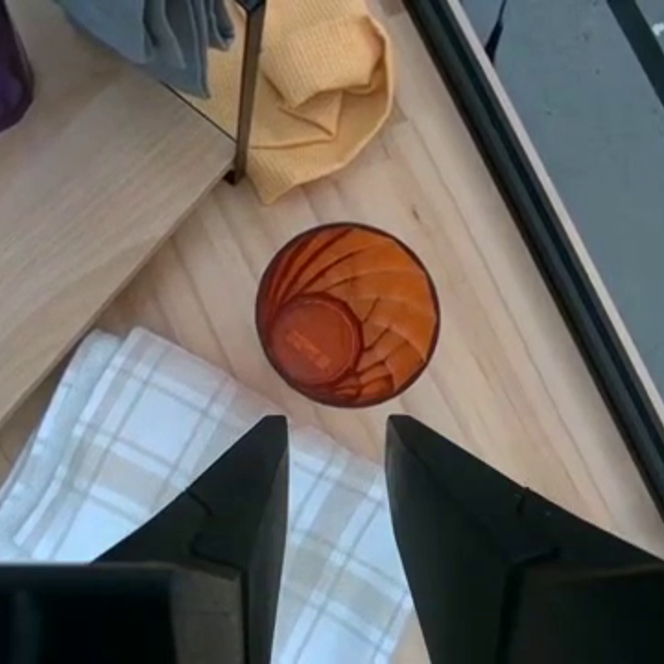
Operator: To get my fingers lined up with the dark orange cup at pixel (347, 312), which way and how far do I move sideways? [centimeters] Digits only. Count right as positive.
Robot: 2.7
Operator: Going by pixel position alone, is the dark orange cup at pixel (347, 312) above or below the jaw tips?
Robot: above
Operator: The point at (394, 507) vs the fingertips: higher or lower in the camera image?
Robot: lower
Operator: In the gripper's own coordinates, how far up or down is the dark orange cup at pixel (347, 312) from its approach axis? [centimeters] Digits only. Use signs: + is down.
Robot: 6.8
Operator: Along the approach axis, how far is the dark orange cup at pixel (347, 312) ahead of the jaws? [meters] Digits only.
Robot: 0.278
